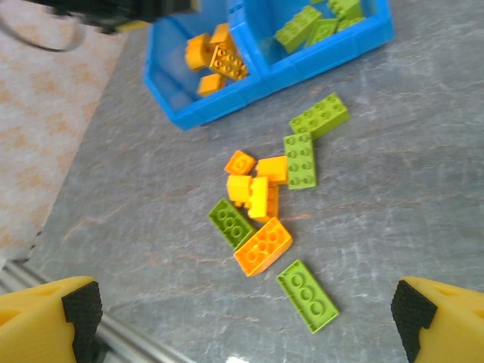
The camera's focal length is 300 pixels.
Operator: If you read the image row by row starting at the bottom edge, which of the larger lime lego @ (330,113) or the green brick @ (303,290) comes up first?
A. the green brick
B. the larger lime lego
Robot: A.
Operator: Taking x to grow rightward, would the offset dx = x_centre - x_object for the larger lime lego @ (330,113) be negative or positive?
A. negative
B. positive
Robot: A.
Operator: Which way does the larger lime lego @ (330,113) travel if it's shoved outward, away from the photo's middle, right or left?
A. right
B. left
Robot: A.
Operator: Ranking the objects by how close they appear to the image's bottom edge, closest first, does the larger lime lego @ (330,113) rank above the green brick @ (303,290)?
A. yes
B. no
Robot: B.
